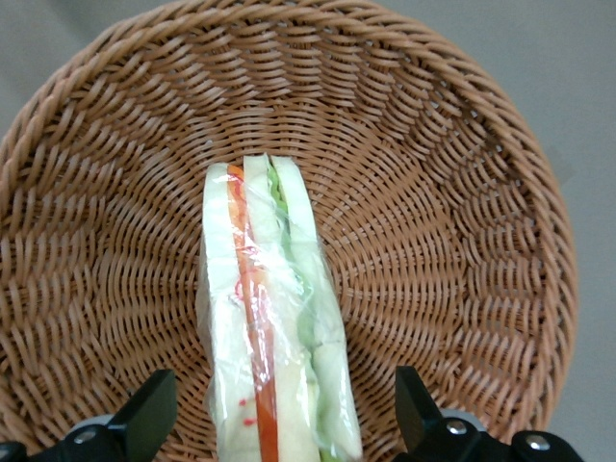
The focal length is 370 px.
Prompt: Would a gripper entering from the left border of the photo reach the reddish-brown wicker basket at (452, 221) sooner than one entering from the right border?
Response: no

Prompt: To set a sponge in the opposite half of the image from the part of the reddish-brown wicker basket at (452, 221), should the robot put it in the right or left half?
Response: left

